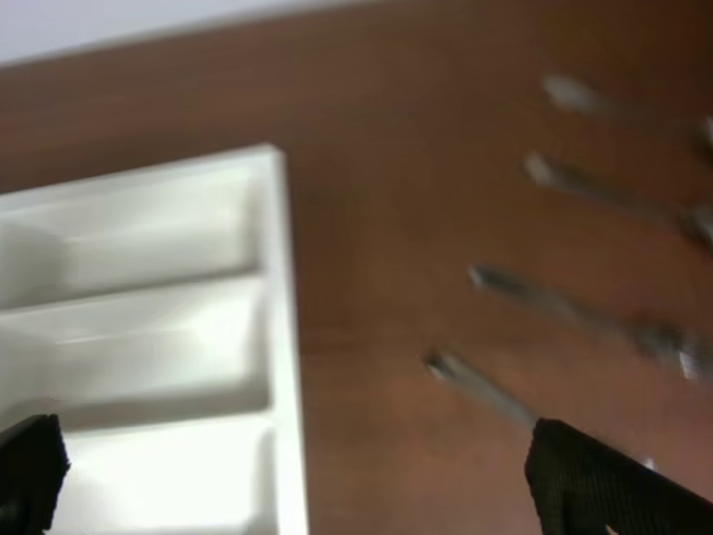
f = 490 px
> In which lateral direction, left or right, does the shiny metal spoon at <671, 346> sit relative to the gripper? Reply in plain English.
Right.
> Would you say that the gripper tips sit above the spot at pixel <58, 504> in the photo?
Yes.
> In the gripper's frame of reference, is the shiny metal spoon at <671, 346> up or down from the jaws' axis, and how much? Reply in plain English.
Go 0.119 meters down.
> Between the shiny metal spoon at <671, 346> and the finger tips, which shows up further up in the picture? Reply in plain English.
In the picture, the shiny metal spoon at <671, 346> appears further up.
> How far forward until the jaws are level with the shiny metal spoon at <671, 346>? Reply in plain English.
Something like 0.208 meters.
